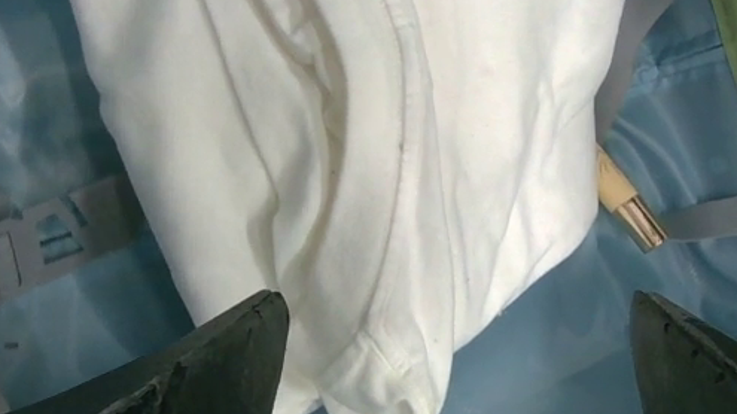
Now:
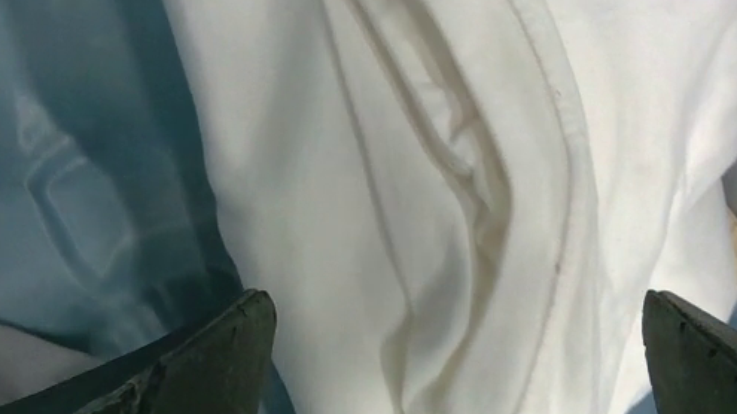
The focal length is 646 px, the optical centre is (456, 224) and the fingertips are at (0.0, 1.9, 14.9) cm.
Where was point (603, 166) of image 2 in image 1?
[442, 60]
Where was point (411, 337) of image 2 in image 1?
[276, 215]
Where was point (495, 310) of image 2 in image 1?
[347, 184]
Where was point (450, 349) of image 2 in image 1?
[310, 221]
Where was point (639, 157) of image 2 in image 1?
[482, 59]
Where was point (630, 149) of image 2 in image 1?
[472, 51]
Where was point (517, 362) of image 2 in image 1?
[374, 232]
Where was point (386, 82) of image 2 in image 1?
out of view
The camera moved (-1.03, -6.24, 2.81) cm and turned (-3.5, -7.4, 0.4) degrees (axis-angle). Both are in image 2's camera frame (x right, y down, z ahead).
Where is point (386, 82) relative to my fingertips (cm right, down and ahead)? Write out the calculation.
Match in image 1: out of view, so can't triangulate
Estimated depth ≈ 16.7 cm
Right of the camera = (x − centre x) × depth / focal length = (386 − 456) × 16.7 / 646 = -1.8 cm
Down from the camera = (y − centre y) × depth / focal length = (82 − 224) × 16.7 / 646 = -3.7 cm
Offset = (right, down, depth) − fingertips = (-1.8, -3.7, 16.7) − (0.0, 1.9, 14.9) = (-1.8, -5.6, 1.8) cm
If I closed now, would that point be between the fingertips? no
